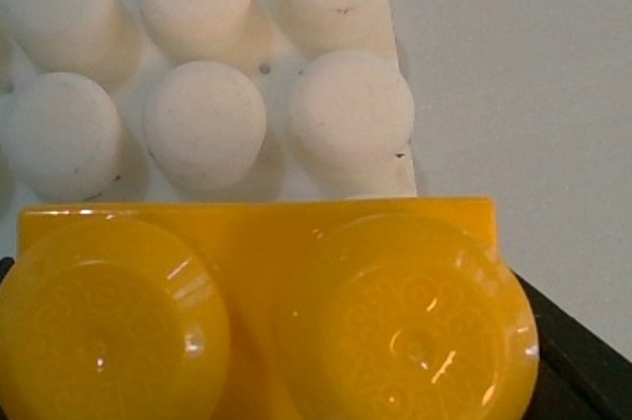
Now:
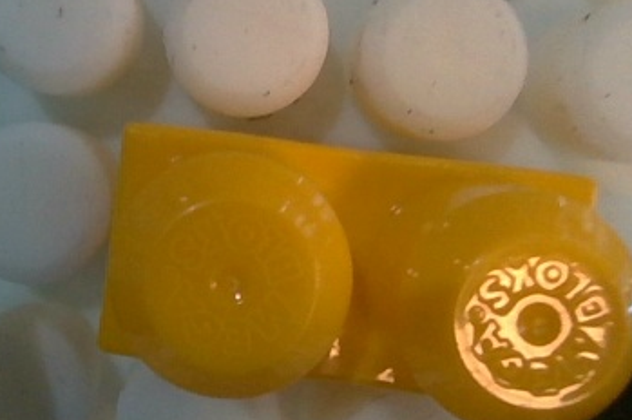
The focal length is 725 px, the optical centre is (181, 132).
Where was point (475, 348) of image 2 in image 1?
moved
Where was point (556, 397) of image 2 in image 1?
moved
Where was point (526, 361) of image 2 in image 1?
moved
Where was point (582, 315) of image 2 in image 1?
moved
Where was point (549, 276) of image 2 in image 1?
moved
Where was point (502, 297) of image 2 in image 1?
moved
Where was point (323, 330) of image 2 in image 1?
moved
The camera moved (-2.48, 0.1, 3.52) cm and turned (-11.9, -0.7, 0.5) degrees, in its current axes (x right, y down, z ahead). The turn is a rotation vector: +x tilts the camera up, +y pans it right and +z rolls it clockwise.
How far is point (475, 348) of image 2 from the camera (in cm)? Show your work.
In image 1: it moved, so can't triangulate
Depth by eye ≈ 6.8 cm
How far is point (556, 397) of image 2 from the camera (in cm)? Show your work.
In image 1: it moved, so can't triangulate
Depth by eye ≈ 6.7 cm
